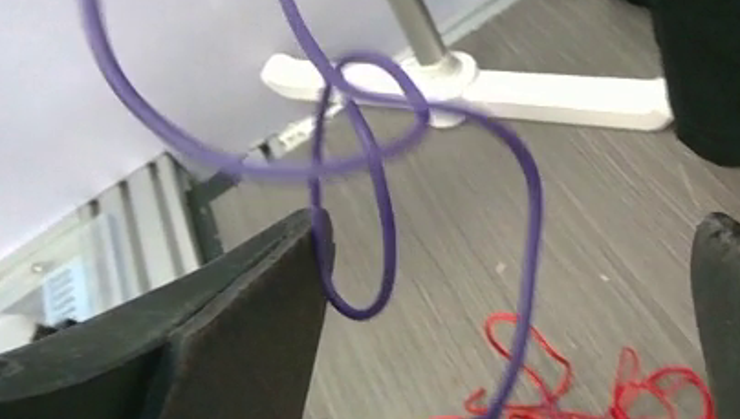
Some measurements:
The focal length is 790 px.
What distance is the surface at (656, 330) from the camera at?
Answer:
42.9 centimetres
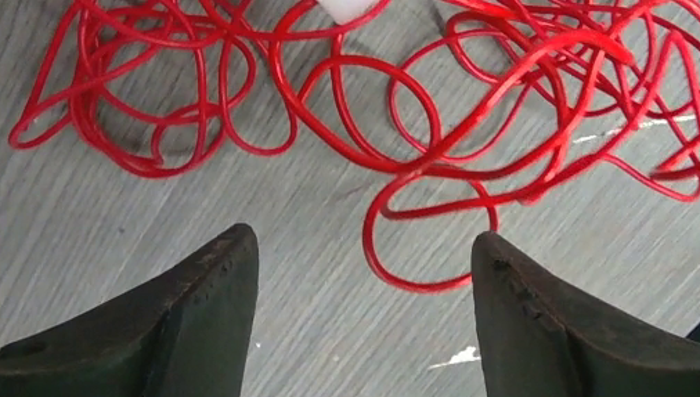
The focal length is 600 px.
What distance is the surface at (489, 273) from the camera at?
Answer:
12.5 centimetres
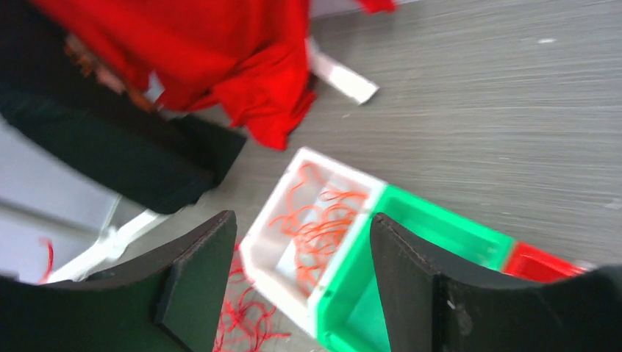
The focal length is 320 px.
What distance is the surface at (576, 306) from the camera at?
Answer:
4.1 centimetres
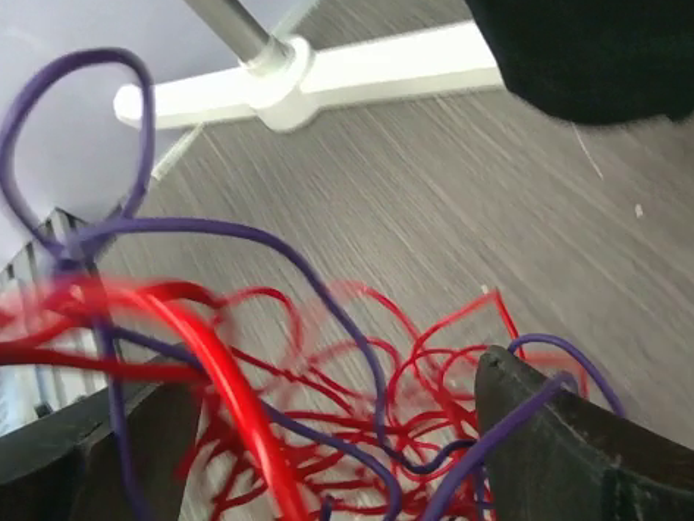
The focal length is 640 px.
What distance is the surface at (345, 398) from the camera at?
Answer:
31.4 centimetres
